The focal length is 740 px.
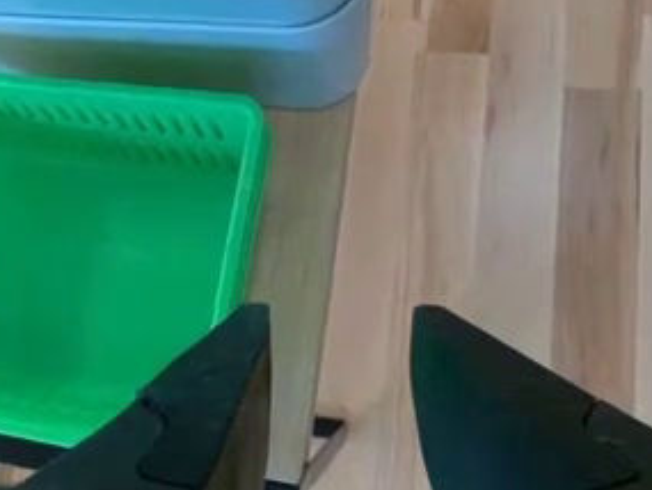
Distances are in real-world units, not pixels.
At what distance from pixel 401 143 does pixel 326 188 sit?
6.56 inches

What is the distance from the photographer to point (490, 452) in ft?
0.26

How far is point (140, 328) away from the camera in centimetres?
28.8

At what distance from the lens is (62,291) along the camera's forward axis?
0.29 m

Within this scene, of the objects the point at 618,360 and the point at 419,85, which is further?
the point at 419,85

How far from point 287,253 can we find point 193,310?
0.140 feet

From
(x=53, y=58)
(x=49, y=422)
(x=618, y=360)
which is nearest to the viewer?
(x=49, y=422)

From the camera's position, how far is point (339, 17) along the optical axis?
9.10 inches

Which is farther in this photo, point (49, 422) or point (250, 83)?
point (250, 83)

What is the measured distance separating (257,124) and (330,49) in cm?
3.8

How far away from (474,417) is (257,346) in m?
0.03

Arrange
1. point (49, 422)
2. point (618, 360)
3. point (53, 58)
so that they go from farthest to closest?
point (618, 360)
point (53, 58)
point (49, 422)

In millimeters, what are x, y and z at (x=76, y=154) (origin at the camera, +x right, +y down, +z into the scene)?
(-103, -37, 299)

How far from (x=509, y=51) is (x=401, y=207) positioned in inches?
4.66

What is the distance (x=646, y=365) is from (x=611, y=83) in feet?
0.54

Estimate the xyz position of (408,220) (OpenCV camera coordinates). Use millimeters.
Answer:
(48, -15, 442)

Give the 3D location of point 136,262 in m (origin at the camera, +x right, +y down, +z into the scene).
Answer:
(-0.076, 0.007, 0.294)

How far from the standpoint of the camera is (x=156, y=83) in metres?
0.29

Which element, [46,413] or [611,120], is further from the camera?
[611,120]

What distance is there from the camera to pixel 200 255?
0.956 feet

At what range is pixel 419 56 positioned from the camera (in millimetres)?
463

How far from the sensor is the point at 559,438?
68 mm

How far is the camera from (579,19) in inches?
17.95
